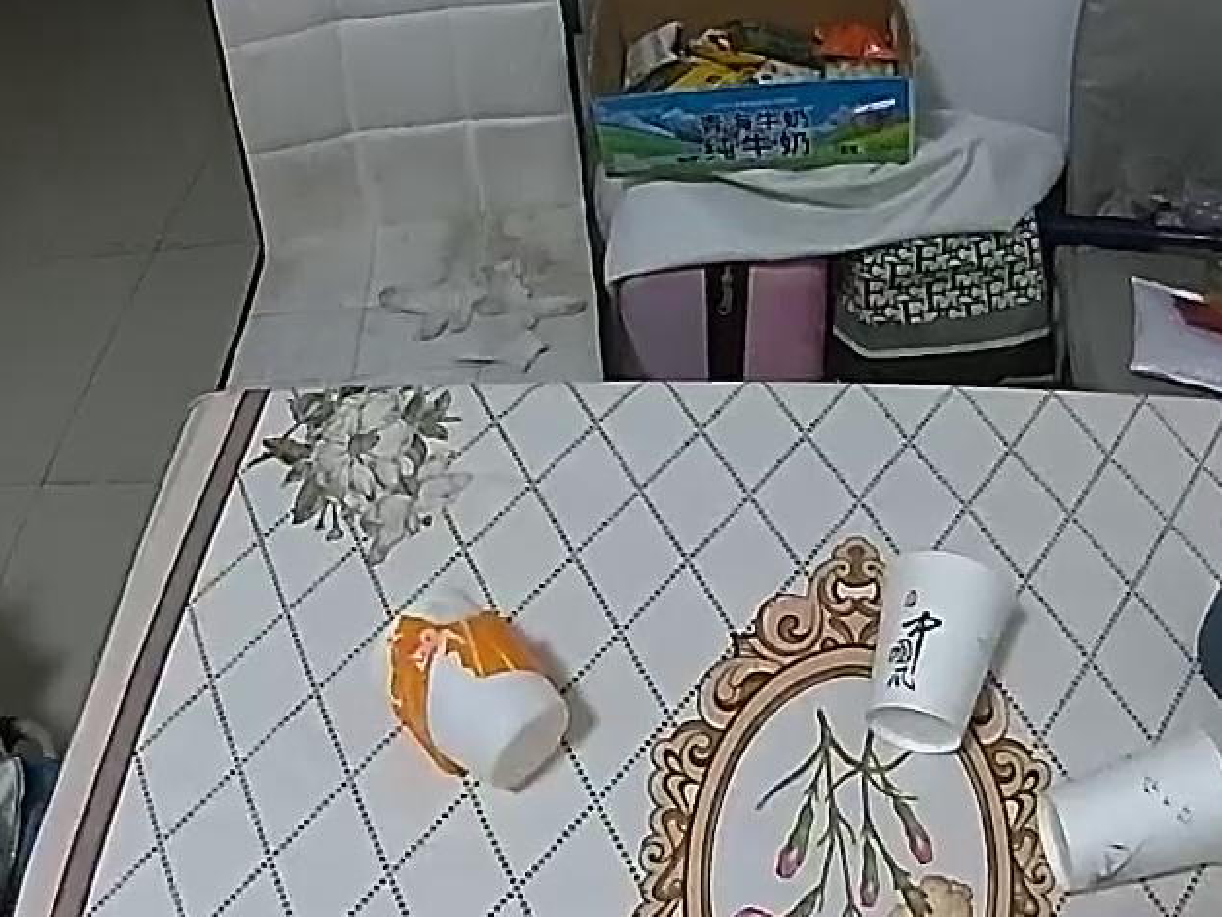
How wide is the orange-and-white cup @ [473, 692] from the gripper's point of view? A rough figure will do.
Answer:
About 3 inches
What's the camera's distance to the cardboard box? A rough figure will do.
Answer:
About 45 inches
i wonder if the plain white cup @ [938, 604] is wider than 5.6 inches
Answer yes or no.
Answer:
No
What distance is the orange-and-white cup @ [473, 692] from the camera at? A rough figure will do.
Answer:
About 23 inches
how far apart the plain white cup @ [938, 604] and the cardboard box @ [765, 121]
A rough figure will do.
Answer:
About 29 inches
